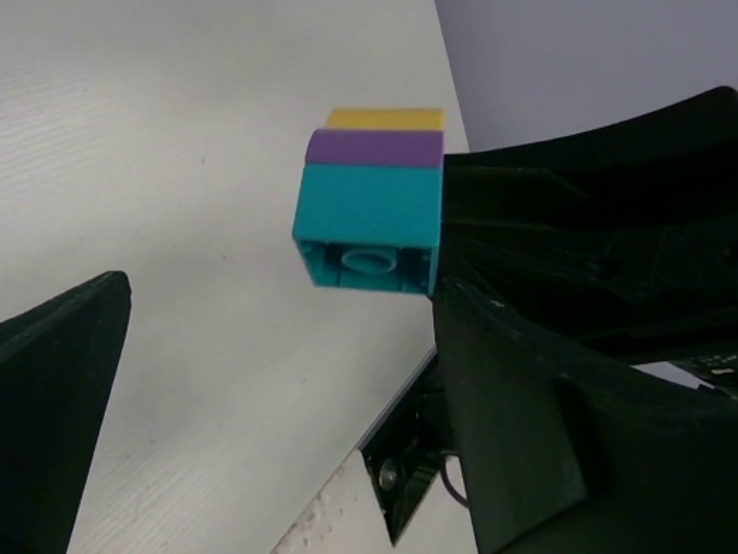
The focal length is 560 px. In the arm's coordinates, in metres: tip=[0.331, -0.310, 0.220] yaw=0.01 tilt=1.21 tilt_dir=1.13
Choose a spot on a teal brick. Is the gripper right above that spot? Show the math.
Teal brick: pixel (367, 221)
Going straight down, the gripper lands at: (276, 285)
Error right in the picture ≈ -0.011 m, ignoring height (the point only appears right of the landing spot because of the viewpoint)
Error up in the picture ≈ 0.013 m
Picture right, in the arm's axes = (cos(yaw), sin(yaw)) = (cos(0.01), sin(0.01)) = (1.000, 0.010)
Picture up, in the arm's axes = (-sin(yaw), cos(yaw)) = (-0.010, 1.000)
Move = error right * picture right + error up * picture up = -0.011 * (1.000, 0.010) + 0.013 * (-0.010, 1.000) = (-0.011, 0.013) m
Goal = tip + move = (0.331, -0.310) + (-0.011, 0.013) = (0.320, -0.297) m
Length of the move = sqrt((-0.011)^2 + 0.013^2) = 0.017 m
Lined up (within 0.02 m)? 0.017 < 0.02, so yes
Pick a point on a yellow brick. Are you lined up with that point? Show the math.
Yellow brick: pixel (346, 118)
Going straight down, the gripper lands at: (276, 285)
Error right in the picture ≈ 0.007 m
Error up in the picture ≈ 0.045 m
Picture right, in the arm's axes = (cos(yaw), sin(yaw)) = (cos(0.01), sin(0.01)) = (1.000, 0.010)
Picture up, in the arm's axes = (-sin(yaw), cos(yaw)) = (-0.010, 1.000)
Move = error right * picture right + error up * picture up = 0.007 * (1.000, 0.010) + 0.045 * (-0.010, 1.000) = (0.007, 0.045) m
Goal = tip + move = (0.331, -0.310) + (0.007, 0.045) = (0.338, -0.265) m
Length of the move = sqrt(0.007^2 + 0.045^2) = 0.046 m
Lined up (within 0.02 m)? 0.046 >= 0.02, so no
